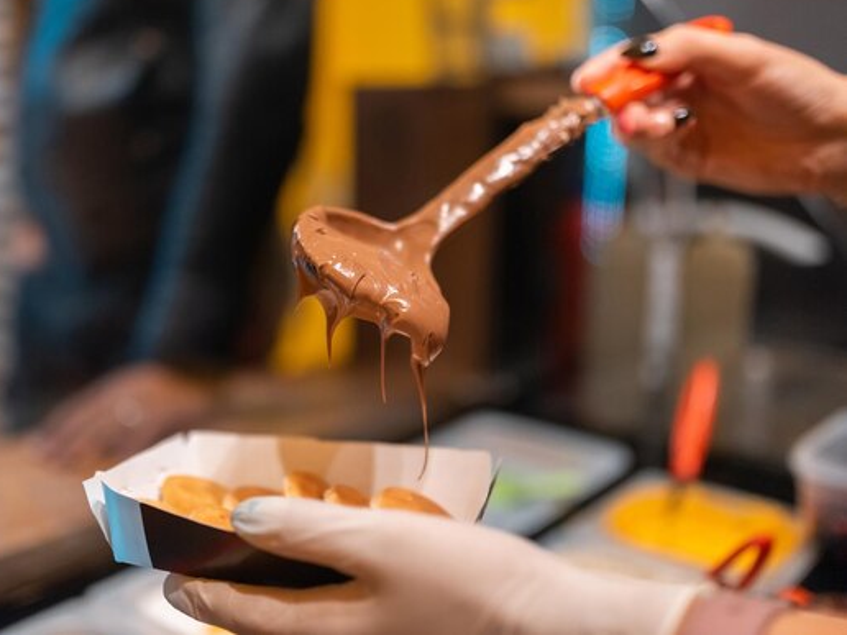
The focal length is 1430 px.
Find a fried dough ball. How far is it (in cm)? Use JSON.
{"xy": [407, 501], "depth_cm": 61.7}
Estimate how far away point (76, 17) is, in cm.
113.3
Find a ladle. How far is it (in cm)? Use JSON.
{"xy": [409, 243], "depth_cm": 67.2}
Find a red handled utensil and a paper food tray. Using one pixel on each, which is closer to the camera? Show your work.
Red handled utensil: at (693, 425), depth ≈ 97.0 cm
Paper food tray: at (261, 470), depth ≈ 66.2 cm
Comparison: 66.2 < 97.0
Closer: paper food tray
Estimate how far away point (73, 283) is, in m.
1.204
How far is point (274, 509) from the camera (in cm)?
55.5
